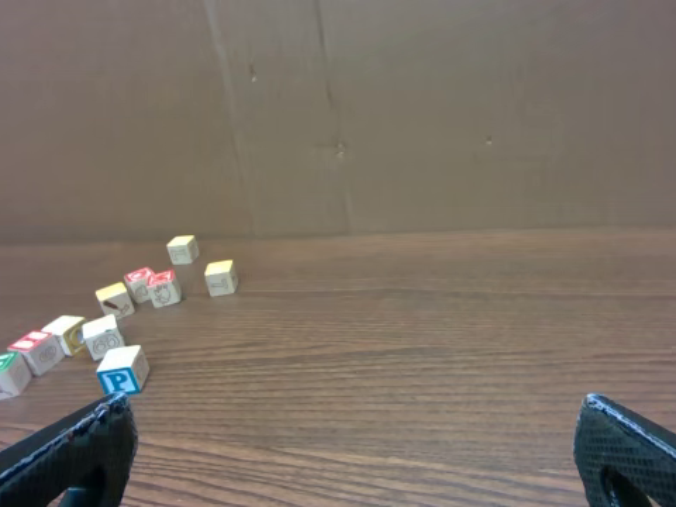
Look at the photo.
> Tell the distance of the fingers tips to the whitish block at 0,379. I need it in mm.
449 mm
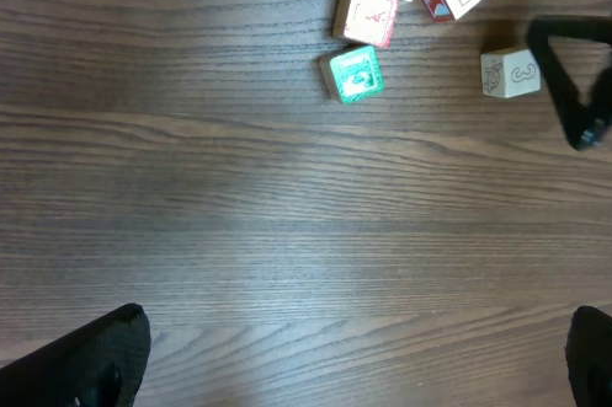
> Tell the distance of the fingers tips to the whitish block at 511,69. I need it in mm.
242 mm
